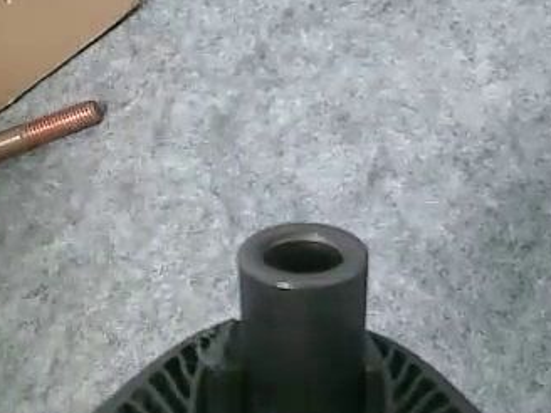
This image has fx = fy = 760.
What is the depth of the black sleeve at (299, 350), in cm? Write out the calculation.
True span ≈ 1.9 cm
Edges: (241, 350), (365, 350)
Apparent span = 365 - 241 = 124 px
Depth = focal length * true span / apparent span = 760 * 1.9 / 124 = 11.6 cm
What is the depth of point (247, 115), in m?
0.274
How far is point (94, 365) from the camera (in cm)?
25.3
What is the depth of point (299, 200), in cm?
25.6
